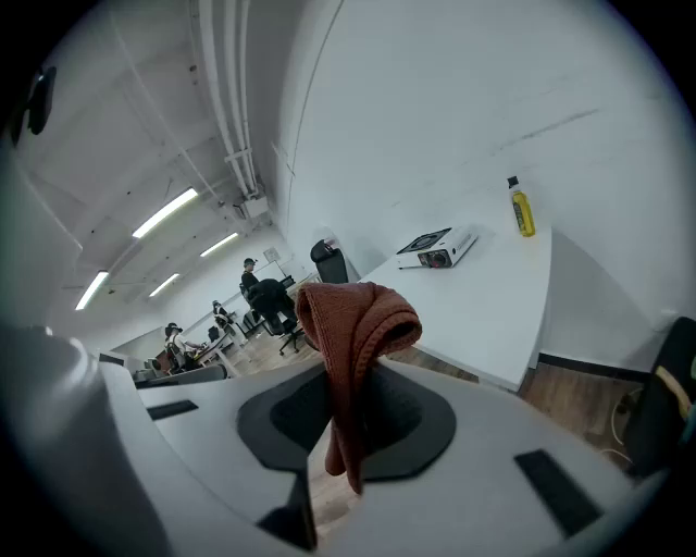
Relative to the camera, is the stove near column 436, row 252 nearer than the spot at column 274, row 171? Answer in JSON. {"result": true}
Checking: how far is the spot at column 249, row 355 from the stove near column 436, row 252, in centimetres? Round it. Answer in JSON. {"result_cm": 428}
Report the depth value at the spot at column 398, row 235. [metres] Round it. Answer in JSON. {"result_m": 1.07}
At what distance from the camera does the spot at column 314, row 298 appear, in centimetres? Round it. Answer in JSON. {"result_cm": 10}
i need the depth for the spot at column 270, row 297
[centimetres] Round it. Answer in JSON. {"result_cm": 217}
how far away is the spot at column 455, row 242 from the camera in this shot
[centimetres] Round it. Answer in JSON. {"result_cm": 54}
